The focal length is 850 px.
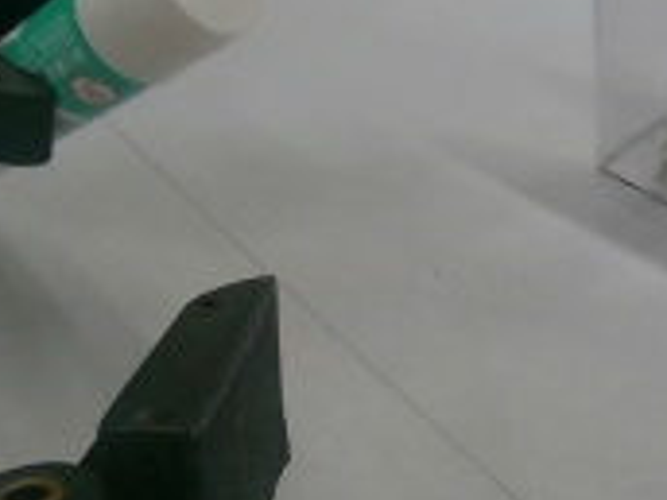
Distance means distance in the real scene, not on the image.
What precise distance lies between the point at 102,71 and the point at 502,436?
12.5 centimetres

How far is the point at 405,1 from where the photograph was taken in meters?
0.409

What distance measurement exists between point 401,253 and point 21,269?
0.137 meters

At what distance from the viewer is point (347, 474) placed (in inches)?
8.25

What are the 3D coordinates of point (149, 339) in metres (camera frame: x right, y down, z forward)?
(-0.056, 0.028, 0.267)

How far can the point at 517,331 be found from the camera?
9.16 inches

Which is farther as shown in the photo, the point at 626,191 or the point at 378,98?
the point at 378,98

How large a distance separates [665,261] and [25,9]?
0.598ft

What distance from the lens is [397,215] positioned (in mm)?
285

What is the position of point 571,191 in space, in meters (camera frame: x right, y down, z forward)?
(0.079, -0.019, 0.274)

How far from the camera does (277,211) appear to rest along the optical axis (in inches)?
11.91

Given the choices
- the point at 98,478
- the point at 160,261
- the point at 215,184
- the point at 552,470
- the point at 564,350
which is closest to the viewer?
the point at 98,478

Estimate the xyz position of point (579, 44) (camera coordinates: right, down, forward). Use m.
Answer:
(0.103, -0.086, 0.347)

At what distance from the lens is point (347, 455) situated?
21.4 centimetres

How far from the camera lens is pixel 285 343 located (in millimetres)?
250

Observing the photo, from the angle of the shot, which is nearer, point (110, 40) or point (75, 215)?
point (110, 40)

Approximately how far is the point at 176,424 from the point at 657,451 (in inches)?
6.18

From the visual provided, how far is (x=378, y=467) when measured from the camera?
20.9cm

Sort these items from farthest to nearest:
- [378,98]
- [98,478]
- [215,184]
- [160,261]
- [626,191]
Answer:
1. [378,98]
2. [215,184]
3. [160,261]
4. [626,191]
5. [98,478]

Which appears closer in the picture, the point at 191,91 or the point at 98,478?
the point at 98,478

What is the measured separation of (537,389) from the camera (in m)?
0.216

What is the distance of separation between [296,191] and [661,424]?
158 millimetres

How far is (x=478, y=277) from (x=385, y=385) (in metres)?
0.048
